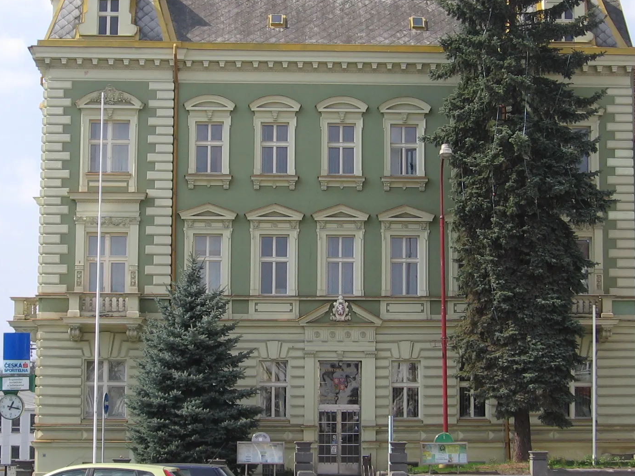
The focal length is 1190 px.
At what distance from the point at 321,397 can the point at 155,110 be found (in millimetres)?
10761

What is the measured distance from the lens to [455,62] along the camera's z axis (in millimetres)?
36231

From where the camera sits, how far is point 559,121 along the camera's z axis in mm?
36340

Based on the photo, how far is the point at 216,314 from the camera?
34647 millimetres

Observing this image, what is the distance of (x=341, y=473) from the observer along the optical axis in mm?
38011

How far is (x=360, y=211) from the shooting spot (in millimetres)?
38724

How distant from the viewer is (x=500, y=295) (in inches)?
1344

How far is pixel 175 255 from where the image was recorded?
3829cm

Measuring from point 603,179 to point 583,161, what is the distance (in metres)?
0.88

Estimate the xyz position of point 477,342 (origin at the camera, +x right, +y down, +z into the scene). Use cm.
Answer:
(472, 309, 3509)

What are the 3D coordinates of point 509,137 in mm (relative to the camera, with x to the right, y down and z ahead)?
(5568, -2918, 34489)

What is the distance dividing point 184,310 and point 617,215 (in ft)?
48.4

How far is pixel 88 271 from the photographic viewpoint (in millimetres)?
38096

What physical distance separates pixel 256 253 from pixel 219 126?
4.41 m

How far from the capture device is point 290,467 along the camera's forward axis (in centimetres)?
3754

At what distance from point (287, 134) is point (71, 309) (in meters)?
9.01

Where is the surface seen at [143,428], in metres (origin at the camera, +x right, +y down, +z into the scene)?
(-4.93, 5.40, 33.64)

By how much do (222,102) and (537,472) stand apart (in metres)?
15.4
